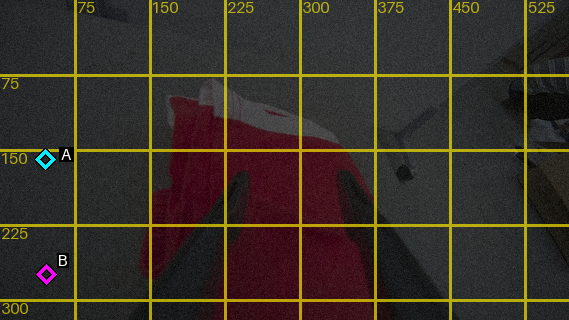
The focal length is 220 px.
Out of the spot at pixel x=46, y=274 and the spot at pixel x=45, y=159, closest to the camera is the spot at pixel x=46, y=274.
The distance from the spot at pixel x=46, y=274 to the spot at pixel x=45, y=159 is 7.2 centimetres.
